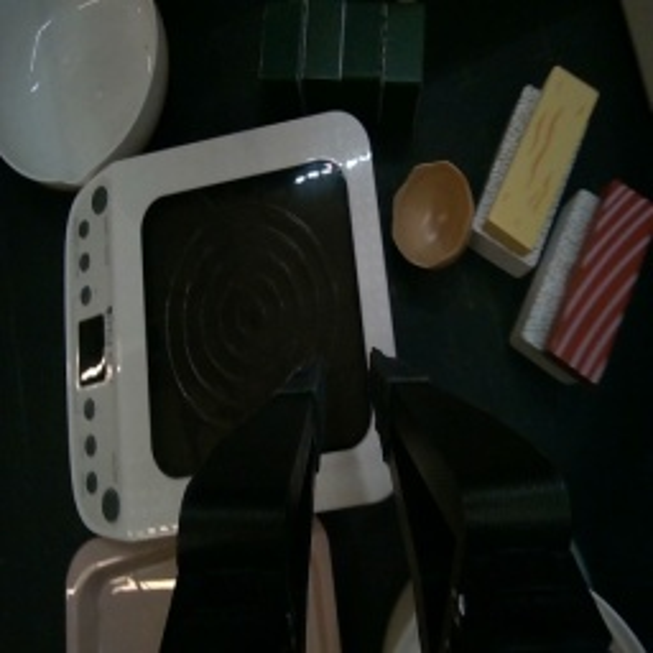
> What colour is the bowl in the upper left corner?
The bowl is white.
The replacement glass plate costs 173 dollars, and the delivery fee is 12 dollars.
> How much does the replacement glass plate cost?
The replacement glass plate costs 173 dollars.
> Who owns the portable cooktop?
I can't tell who owns it from the photo.
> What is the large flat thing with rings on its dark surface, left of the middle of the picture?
It looks like a portable electric cooktop.
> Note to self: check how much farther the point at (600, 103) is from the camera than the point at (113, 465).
About 3.9 cm
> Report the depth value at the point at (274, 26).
About 23.8 cm
